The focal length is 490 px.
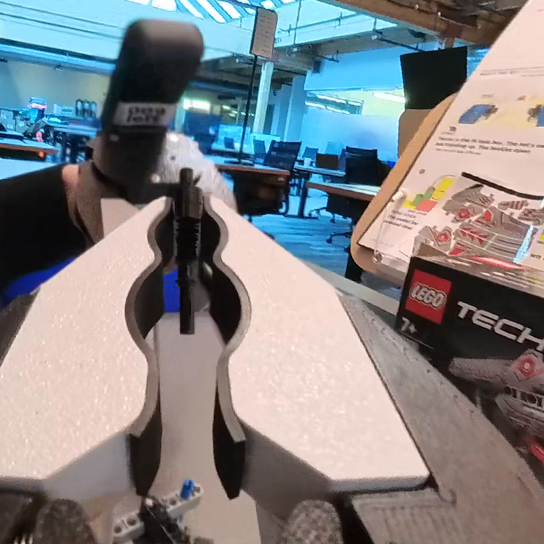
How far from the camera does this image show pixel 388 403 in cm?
7.9

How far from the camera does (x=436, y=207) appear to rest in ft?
1.74

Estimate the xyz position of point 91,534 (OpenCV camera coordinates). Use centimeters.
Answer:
(-2.2, 3.1, 5.7)

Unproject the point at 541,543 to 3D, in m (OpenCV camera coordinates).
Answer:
(0.030, 0.031, 0.066)

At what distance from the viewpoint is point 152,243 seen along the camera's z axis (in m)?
0.11

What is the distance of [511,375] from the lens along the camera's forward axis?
0.31 metres

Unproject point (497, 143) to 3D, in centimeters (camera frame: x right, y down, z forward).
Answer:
(21.1, -12.8, 51.9)

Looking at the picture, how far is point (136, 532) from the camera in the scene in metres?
0.22

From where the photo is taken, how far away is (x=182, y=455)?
0.32 meters

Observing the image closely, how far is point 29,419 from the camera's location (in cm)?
6.7

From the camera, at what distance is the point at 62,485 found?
6.1cm

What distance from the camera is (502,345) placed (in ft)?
1.04
